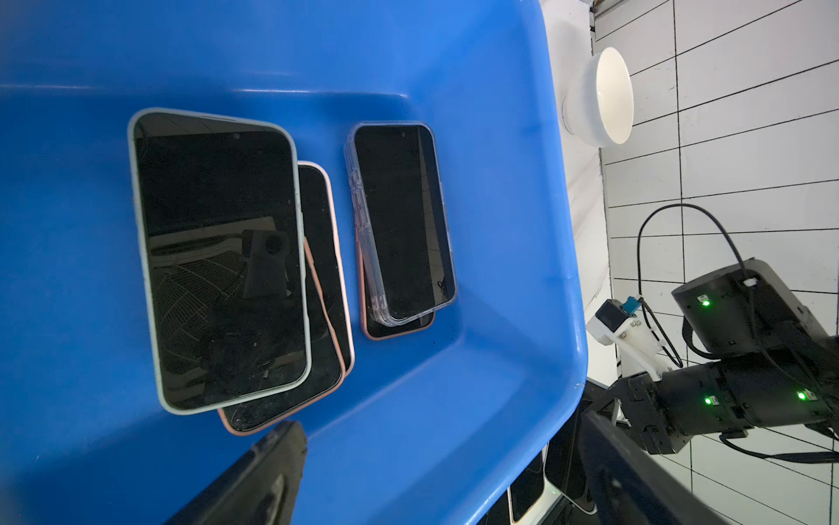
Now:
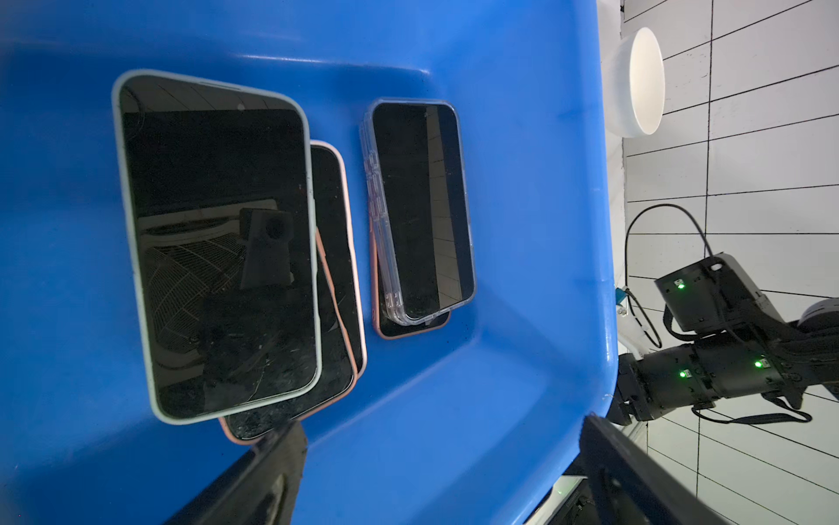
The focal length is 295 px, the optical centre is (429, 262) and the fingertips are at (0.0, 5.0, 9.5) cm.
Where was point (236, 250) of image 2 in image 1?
[238, 267]
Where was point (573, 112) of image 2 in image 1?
[532, 128]
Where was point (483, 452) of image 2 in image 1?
[464, 439]
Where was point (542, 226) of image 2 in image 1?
[512, 231]
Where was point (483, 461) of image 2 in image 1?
[464, 446]
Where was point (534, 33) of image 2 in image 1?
[493, 62]
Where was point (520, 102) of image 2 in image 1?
[487, 121]
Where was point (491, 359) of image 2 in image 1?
[474, 357]
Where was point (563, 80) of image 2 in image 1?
[520, 102]
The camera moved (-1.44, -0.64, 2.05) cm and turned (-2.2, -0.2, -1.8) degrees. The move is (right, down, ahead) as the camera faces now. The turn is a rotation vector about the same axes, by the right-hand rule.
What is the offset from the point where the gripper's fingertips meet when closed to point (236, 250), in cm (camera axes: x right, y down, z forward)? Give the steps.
Match in image 1: (238, 267)
Lens distortion: small
Corrected for the turn = (238, 267) rotated by (2.2, 0.2, 1.8) degrees = (239, 250)
Shift in x = 239 − 236 = 3 px, too small to triangulate
Depth ≈ 15.2 cm
Right of the camera = (x − centre x) × depth ÷ focal length = (236 − 429) × 15.2 ÷ 295 = -9.9 cm
Down from the camera = (y − centre y) × depth ÷ focal length = (250 − 262) × 15.2 ÷ 295 = -0.6 cm
From the fingertips = (right, down, depth) − fingertips = (-9.9, -0.6, 15.2) − (0.0, 5.0, 9.5) = (-9.9, -5.6, 5.7) cm
Between the fingers? no
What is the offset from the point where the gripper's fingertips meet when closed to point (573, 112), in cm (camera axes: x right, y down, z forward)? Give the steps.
Match in image 1: (532, 128)
Lens distortion: small
Corrected for the turn = (532, 128) rotated by (2.2, 0.2, 1.8) degrees = (539, 117)
Shift in x = 539 − 573 = -34 px
Pixels from centre = 539 − 429 = 110 px
Depth = (focal length × move right − pixels from centre × move ahead) ÷ shift = (295 × (-1.44) − 110 × 2.05) ÷ (-34) = (-424.8 − 225.5) ÷ (-34) = -650.3 ÷ (-34) = 19.1 cm
Right of the camera ≈ 9.3 cm
Down from the camera ≈ -9.1 cm
From the fingertips = (right, down, depth) − fingertips = (9.3, -9.1, 19.1) − (0.0, 5.0, 9.5) = (9.3, -14.1, 9.6) cm
Between the fingers? no
